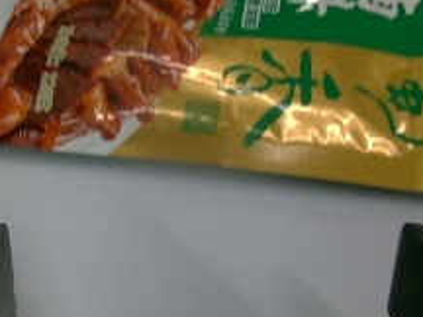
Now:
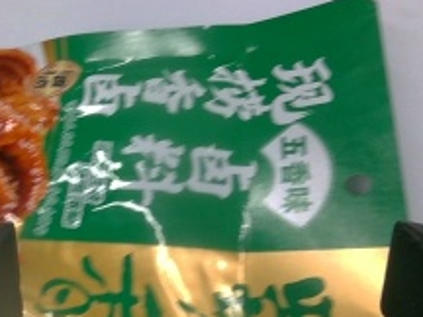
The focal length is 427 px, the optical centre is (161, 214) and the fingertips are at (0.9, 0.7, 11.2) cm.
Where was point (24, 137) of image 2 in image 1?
out of view
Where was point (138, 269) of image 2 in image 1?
[315, 60]
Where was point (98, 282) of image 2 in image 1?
[278, 69]
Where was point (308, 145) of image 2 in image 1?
out of view
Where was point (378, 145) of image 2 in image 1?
out of view
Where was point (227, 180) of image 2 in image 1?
[393, 6]
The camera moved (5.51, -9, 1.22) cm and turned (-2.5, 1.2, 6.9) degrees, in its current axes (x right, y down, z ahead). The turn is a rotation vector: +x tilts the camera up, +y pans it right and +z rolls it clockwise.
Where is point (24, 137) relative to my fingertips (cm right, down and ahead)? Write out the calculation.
Match in image 1: out of view, so can't triangulate
Estimated depth ≈ 17.7 cm
Right of the camera = (x − centre x) × depth / focal length = (24 − 161) × 17.7 / 427 = -5.7 cm
Down from the camera = (y − centre y) × depth / focal length = (137 − 214) × 17.7 / 427 = -3.2 cm
From the fingertips = (right, down, depth) − fingertips = (-5.7, -3.2, 17.7) − (0.9, 0.7, 11.2) = (-6.6, -3.9, 6.5) cm
Would the fingertips close on that exact spot? no
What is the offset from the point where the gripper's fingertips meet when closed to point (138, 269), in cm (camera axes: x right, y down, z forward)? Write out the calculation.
Match in image 1: (315, 60)
Lens distortion: small
With the camera's turn undone = (315, 60) rotated by (2.5, -1.2, -6.9) degrees = (287, 23)
Shift in y = 23 − 269 = -246 px
Pixels from centre = 23 − 214 = -191 px
Depth = (focal length × move down − pixels from centre × move ahead) / shift = (427 × (-9) − (-191) × 1.22) / (-246) = (-3843 − (-233.02)) / (-246) = -3609.98 / (-246) = 14.7 cm
Right of the camera = (x − centre x) × depth / focal length = (138 − 161) × 14.7 / 427 = -0.8 cm
Down from the camera = (y − centre y) × depth / focal length = (269 − 214) × 14.7 / 427 = 1.9 cm
From the fingertips = (right, down, depth) − fingertips = (-0.8, 1.9, 14.7) − (0.9, 0.7, 11.2) = (-1.7, 1.2, 3.5) cm
Would the fingertips close on that exact spot? no
